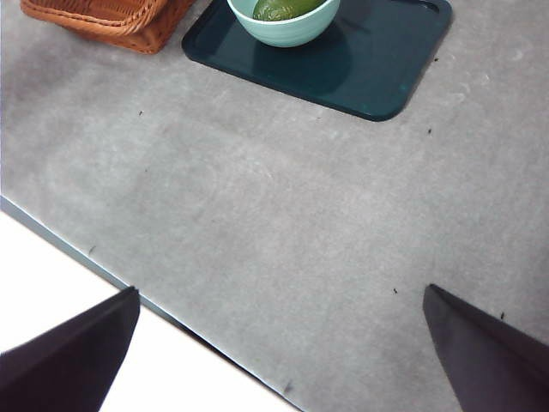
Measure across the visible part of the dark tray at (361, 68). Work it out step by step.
True size ≈ 25.0 cm
Opposite edges: (195, 60), (429, 60)
Apparent size = 429 − 195 = 234 px
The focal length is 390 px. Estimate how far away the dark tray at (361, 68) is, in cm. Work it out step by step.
Depth = focal length × true size ÷ apparent size = 390 × 25.0 ÷ 234 = 41.7 cm
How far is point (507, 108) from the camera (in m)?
0.35
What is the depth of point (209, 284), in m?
0.33
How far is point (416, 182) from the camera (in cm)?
33.2
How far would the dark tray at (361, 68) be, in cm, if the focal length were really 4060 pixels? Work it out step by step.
Depth = focal length × true size ÷ apparent size = 4060 × 25.0 ÷ 234 = 433.8 cm
